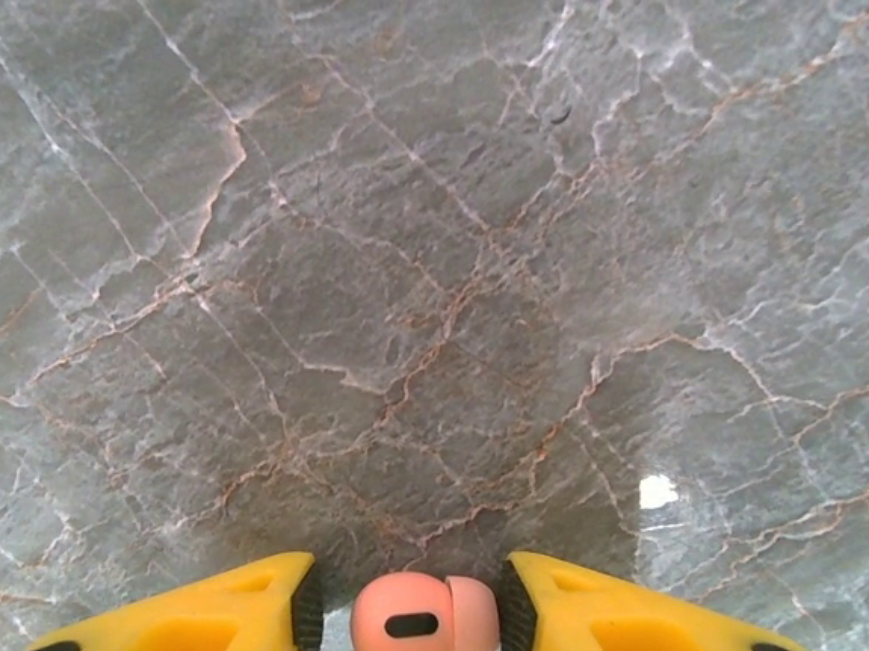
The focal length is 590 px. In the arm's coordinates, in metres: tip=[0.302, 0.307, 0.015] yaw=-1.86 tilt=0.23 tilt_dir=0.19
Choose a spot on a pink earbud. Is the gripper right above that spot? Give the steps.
Pink earbud: at (420, 626)
Spot straight below the gripper: (413, 579)
Offset right in the image ≈ 0.003 m
Offset up in the image ≈ -0.002 m
Image right, in the arm's axes = (cos(yaw), sin(yaw)) = (cos(-1.86), sin(-1.86)) = (-0.285, -0.958)
Image up, in the arm's axes = (-sin(yaw), cos(yaw)) = (0.958, -0.285)
Move = offset right × image right + offset up × image up = 0.003 × (-0.285, -0.958) + (-0.002) × (0.958, -0.285) = (-0.003, -0.002) m
Goal = tip + move = (0.302, 0.307) + (-0.003, -0.002) = (0.299, 0.305) m
Length of the move = √((-0.003)² + (-0.002)²) = 0.004 m
Lined up (within 0.02 m)? 0.004 < 0.02, so yes
